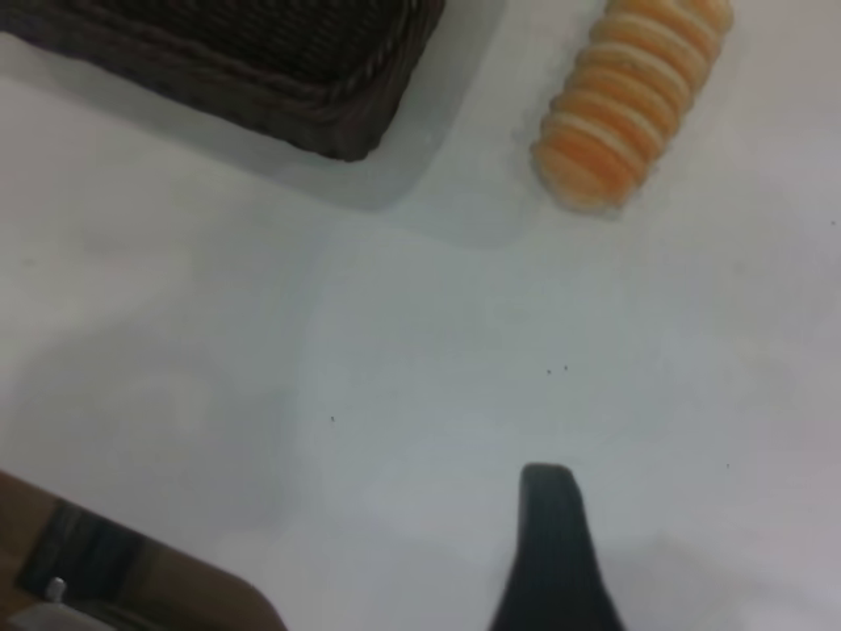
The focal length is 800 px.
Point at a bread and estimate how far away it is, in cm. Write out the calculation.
Pixel: (630, 100)
Edge pixels: (574, 63), (683, 122)
Size in the image = sqrt((683 - 574)^2 + (122 - 63)^2) = 124 px
True size: about 6.3 cm
Depth = focal length * true size / size in the image = 800 * 6.3 / 124 = 40.6 cm
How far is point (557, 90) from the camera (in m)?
0.445
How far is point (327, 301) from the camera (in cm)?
42.2
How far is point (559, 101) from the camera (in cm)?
40.8
